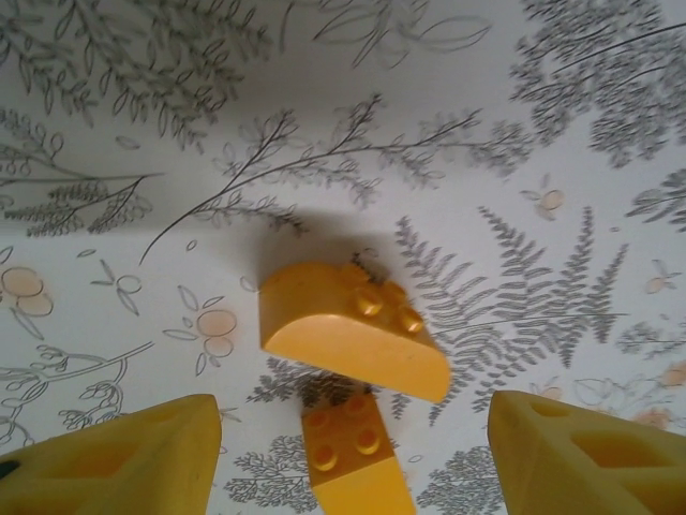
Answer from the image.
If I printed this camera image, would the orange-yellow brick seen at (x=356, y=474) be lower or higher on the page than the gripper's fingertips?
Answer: lower
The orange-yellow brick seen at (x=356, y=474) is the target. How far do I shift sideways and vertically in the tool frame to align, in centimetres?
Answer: right 0.1 and down 5.8
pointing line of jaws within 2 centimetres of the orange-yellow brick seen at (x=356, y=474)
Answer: no
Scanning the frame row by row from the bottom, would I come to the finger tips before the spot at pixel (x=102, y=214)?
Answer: yes
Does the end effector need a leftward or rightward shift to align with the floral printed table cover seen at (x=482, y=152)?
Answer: right
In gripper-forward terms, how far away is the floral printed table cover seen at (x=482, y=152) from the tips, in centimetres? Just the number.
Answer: 6.8
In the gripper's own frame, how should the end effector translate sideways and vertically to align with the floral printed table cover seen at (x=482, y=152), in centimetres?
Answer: right 4.2 and up 4.3
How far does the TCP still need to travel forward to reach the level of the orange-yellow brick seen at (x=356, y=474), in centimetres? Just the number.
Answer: 2.7
